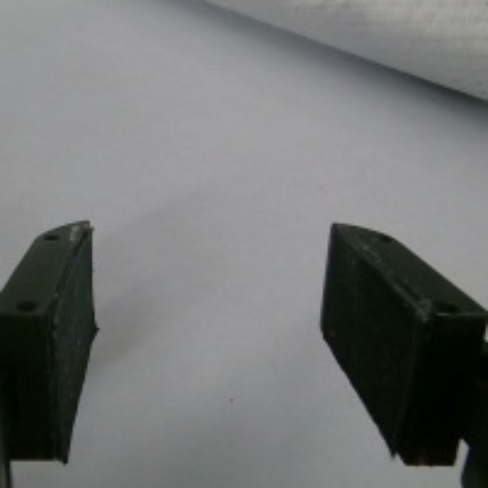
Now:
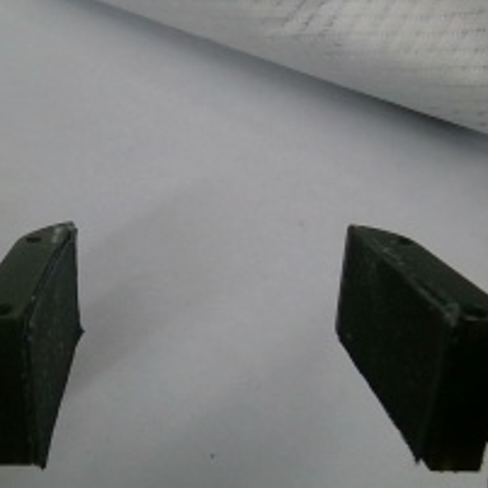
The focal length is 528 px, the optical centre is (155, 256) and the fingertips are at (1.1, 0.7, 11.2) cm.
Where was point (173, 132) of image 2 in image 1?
[193, 119]
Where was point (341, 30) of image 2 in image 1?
[365, 1]
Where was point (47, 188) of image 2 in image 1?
[65, 184]
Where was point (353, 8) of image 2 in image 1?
out of view
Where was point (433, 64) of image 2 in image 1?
[456, 35]
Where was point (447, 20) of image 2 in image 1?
out of view
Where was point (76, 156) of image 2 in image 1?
[94, 151]
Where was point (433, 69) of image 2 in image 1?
[456, 40]
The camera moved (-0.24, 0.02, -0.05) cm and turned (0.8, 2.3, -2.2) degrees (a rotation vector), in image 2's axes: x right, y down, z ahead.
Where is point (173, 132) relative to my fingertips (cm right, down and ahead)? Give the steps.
Same point in image 1: (193, 119)
Lens distortion: small
With the camera's turn undone = (193, 119) rotated by (-0.8, -2.3, 2.2) degrees = (177, 128)
Disparity in x = 177 − 173 = 4 px, too small to triangulate
Depth ≈ 16.4 cm
Right of the camera = (x − centre x) × depth ÷ focal length = (173 − 155) × 16.4 ÷ 528 = 0.6 cm
Down from the camera = (y − centre y) × depth ÷ focal length = (132 − 256) × 16.4 ÷ 528 = -3.9 cm
Offset = (right, down, depth) − fingertips = (0.6, -3.9, 16.4) − (1.1, 0.7, 11.2) = (-0.5, -4.6, 5.2) cm
Between the fingers? no
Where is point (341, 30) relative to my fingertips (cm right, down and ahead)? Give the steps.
Same point in image 1: (365, 1)
Lens distortion: small
With the camera's turn undone = (365, 1) rotated by (-0.8, -2.3, 2.2) degrees = (349, 21)
Disparity in y = 21 − 30 = -9 px, too small to triangulate
Depth ≈ 17.4 cm
Right of the camera = (x − centre x) × depth ÷ focal length = (341 − 155) × 17.4 ÷ 528 = 6.1 cm
Down from the camera = (y − centre y) × depth ÷ focal length = (30 − 256) × 17.4 ÷ 528 = -7.4 cm
Offset = (right, down, depth) − fingertips = (6.1, -7.4, 17.4) − (1.1, 0.7, 11.2) = (5.0, -8.1, 6.2) cm
Between the fingers? no
